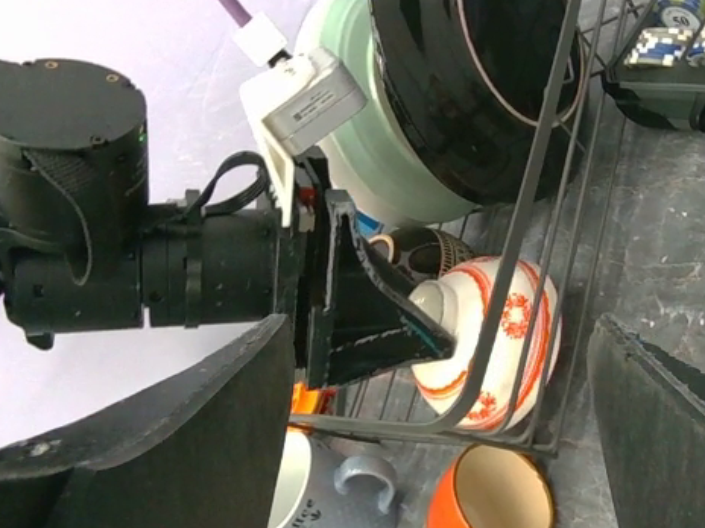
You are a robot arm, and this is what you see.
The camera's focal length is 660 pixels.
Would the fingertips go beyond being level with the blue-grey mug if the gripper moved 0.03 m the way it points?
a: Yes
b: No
b
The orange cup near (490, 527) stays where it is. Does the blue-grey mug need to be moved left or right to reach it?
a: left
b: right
b
